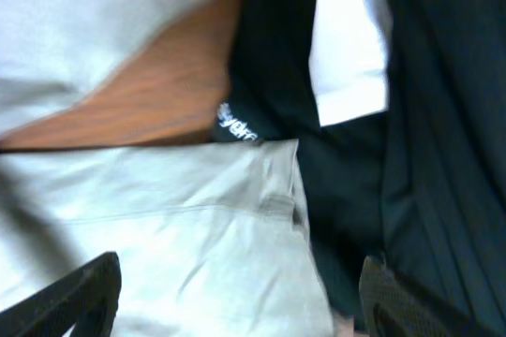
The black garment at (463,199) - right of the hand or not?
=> yes
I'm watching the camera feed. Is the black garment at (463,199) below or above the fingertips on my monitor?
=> above
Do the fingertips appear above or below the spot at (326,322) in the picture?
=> above
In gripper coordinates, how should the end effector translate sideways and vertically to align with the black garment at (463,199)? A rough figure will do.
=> right: 14 cm; down: 3 cm
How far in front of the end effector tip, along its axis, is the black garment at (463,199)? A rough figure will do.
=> 10 cm
